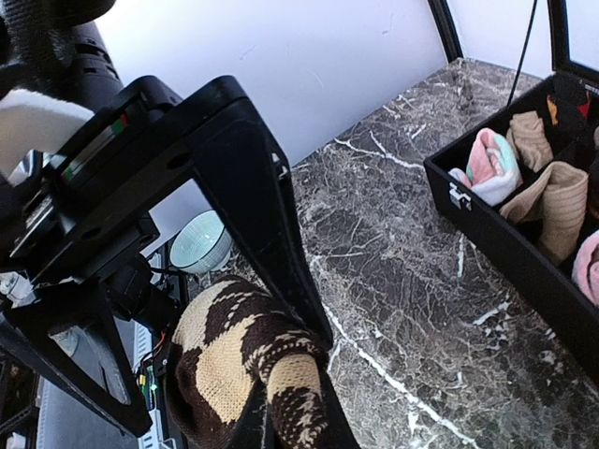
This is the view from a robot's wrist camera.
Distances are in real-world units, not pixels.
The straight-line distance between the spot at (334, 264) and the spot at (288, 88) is 34.2 cm.
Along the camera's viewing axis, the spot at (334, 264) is 38.8 cm out.
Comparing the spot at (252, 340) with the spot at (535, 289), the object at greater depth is the spot at (535, 289).
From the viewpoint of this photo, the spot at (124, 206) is 9.2 cm away.
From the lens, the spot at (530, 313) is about 22.7 cm away.
